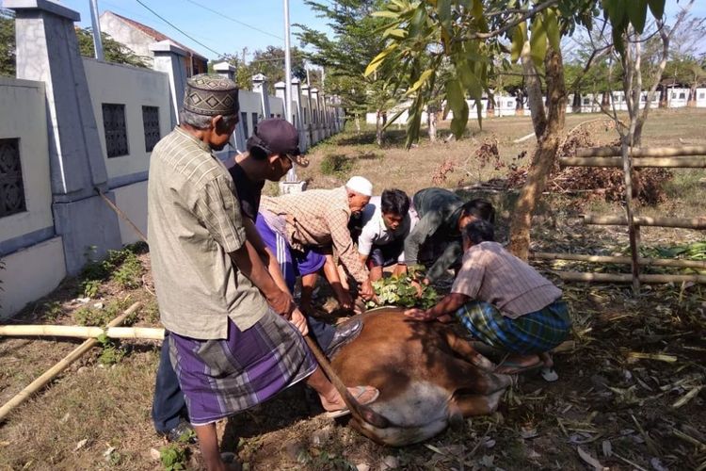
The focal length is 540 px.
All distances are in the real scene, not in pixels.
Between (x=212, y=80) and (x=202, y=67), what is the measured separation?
33599 mm

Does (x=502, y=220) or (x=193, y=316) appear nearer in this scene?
(x=193, y=316)

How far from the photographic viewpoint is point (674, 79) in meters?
40.4

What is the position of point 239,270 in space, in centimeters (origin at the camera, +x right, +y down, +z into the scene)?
(-48, 15, 231)

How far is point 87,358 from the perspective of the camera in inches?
160

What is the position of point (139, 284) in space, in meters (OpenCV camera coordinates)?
(-2.30, 0.53, 5.84)

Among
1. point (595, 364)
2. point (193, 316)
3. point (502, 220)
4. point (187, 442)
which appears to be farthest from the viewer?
point (502, 220)

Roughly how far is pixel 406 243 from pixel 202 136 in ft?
9.13

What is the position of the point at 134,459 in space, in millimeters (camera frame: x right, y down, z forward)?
(-1197, 1222, 2959)

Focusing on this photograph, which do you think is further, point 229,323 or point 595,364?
point 595,364

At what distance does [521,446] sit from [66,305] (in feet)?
14.6

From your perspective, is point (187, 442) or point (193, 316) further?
point (187, 442)

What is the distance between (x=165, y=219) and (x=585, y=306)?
3.72 metres

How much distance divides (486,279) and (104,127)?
573 centimetres

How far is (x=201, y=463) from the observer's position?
9.43 ft

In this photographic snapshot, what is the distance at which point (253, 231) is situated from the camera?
2682 mm

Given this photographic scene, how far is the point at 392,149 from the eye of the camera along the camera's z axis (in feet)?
72.5

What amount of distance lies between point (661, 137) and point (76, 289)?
2060 centimetres

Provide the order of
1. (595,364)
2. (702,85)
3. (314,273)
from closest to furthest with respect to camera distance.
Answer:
(595,364), (314,273), (702,85)

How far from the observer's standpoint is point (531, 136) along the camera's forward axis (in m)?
22.8

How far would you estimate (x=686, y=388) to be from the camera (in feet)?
10.8

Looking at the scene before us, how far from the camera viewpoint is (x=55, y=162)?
5809 mm

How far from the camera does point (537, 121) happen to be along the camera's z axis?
4648 mm
